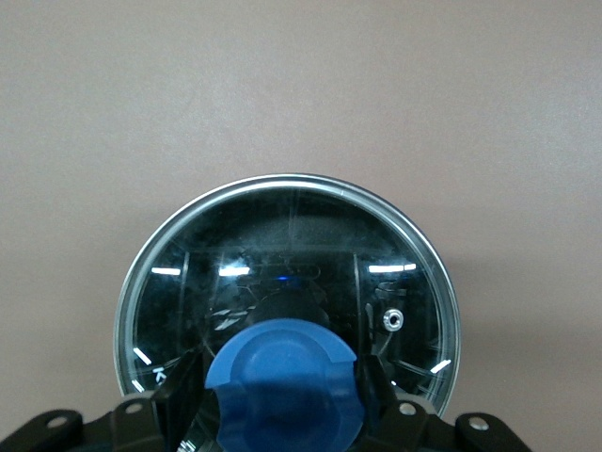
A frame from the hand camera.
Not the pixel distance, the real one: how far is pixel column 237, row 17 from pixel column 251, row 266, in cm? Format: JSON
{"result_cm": 17.3}
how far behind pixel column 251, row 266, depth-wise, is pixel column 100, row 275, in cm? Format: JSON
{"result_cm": 7.8}
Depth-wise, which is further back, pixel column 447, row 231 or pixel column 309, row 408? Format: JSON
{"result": "pixel column 447, row 231"}
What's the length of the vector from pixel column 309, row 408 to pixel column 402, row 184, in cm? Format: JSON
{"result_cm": 17.4}
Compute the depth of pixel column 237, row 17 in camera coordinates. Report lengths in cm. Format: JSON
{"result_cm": 24.5}
